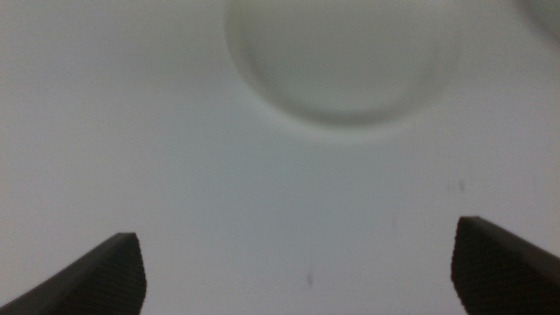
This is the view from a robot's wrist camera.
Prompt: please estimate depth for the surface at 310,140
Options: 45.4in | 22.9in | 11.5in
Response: 11.5in

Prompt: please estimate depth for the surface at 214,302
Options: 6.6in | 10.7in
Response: 10.7in

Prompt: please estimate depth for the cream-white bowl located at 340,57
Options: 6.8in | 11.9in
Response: 11.9in

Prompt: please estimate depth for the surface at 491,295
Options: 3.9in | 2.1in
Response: 3.9in

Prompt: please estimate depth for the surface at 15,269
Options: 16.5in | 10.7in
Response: 10.7in

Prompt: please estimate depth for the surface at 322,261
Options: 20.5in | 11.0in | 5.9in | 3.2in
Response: 11.0in

